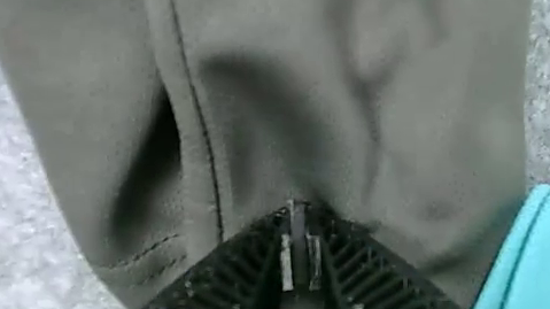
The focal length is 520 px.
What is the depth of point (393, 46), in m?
0.135
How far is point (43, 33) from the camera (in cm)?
12.9
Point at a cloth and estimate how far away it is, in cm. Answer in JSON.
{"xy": [227, 40], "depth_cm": 12.4}
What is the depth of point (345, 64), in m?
0.132
